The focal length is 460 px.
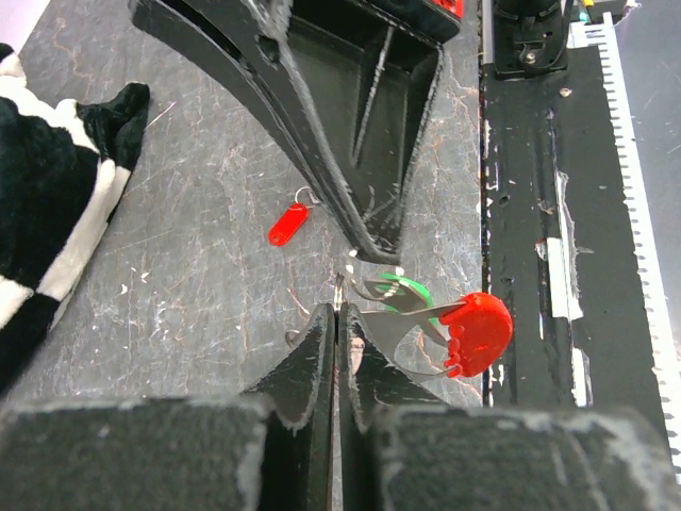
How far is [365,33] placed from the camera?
15.9 cm

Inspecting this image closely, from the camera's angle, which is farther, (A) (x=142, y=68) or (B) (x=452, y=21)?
(A) (x=142, y=68)

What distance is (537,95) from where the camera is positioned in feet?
1.472

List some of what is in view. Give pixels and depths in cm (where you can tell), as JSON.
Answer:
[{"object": "table", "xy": [205, 160], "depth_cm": 52.1}, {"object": "keyring", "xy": [288, 225]}]

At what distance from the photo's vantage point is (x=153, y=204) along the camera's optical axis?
1.673 ft

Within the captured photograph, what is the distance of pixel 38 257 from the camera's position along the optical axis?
16.49 inches

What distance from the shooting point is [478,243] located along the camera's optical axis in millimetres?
397

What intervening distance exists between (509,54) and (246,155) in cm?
29.7

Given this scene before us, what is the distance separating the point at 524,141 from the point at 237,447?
454 mm

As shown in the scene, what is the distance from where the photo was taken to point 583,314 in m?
0.347

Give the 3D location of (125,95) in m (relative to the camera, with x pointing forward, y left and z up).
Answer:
(0.558, 0.262, 0.195)

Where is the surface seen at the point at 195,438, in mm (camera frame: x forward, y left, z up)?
(32, 10, -13)

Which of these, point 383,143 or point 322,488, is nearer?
point 322,488

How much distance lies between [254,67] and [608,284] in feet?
1.056

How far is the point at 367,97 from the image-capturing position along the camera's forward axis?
0.160 meters

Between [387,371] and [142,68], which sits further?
[142,68]

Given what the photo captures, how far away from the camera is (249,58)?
0.482ft

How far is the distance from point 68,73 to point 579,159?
0.688 metres
